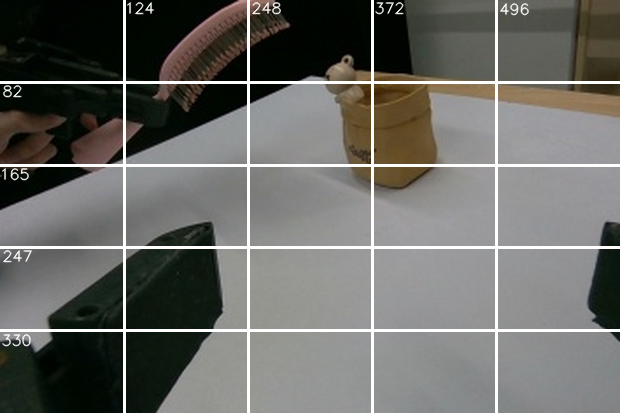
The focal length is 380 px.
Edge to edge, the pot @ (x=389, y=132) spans 0.07 metres.
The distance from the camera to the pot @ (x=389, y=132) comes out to 0.30 metres.
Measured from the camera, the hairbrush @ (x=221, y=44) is 0.30 metres away.
